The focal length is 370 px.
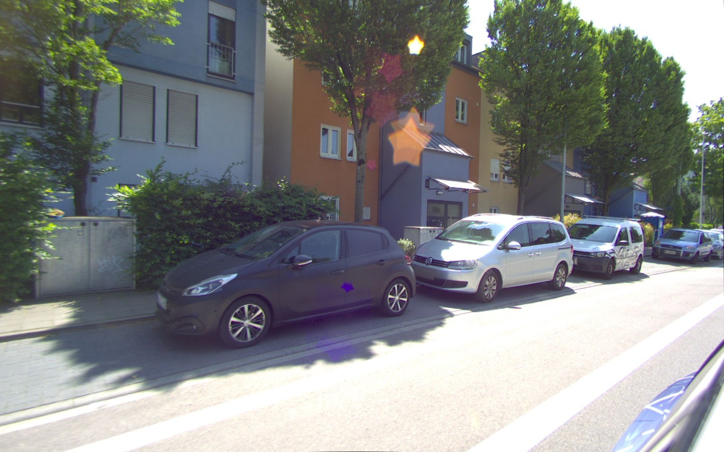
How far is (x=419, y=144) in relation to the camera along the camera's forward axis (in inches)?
566

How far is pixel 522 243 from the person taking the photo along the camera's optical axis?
762 centimetres

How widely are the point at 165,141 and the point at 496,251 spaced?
923 cm

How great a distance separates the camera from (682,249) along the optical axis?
1715 cm

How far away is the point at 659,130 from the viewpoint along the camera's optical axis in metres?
22.0

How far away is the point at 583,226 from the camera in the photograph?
13307mm

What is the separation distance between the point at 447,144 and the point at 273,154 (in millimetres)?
7192

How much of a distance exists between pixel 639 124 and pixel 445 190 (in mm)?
15248

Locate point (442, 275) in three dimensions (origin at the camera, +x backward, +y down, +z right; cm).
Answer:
(-726, 100, 165)

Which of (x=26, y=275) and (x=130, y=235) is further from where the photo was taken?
(x=130, y=235)

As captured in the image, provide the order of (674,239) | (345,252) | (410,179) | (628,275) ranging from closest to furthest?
(345,252) < (628,275) < (410,179) < (674,239)

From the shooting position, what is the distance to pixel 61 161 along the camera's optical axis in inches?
282

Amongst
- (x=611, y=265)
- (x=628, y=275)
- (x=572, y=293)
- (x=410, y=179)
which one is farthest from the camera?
(x=410, y=179)

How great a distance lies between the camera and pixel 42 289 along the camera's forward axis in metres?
6.00

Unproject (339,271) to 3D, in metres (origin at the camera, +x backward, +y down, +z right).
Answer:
(-5.17, 0.65, -0.25)

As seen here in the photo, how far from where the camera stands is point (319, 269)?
5.05 m

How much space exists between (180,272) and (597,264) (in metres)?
11.4

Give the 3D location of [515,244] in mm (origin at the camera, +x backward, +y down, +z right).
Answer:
(-7633, 452, 3229)

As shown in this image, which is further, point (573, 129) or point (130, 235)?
point (573, 129)

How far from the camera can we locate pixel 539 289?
29.1 ft

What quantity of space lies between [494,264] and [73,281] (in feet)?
24.6

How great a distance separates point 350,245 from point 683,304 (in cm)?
688

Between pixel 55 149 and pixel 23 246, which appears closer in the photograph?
pixel 23 246
